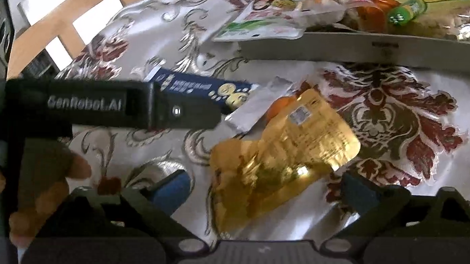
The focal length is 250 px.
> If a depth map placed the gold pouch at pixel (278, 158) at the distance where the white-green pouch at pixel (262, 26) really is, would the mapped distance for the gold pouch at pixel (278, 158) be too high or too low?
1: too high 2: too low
1: too high
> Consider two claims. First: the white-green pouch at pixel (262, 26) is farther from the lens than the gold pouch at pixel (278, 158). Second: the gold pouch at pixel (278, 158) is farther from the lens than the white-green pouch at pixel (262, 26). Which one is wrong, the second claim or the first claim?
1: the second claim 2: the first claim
1: the second claim
